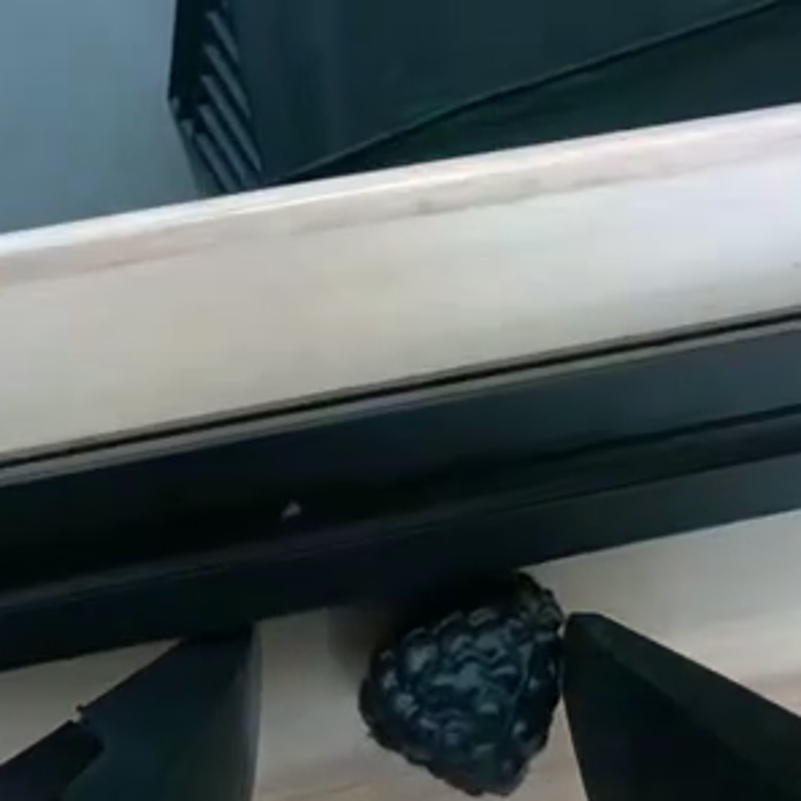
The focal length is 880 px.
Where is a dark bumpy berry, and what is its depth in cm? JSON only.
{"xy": [464, 696], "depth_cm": 10.5}
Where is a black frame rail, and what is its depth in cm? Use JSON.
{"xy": [355, 515], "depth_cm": 10.4}
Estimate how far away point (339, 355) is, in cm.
10.9
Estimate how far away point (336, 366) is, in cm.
10.9
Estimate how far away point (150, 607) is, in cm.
10.0
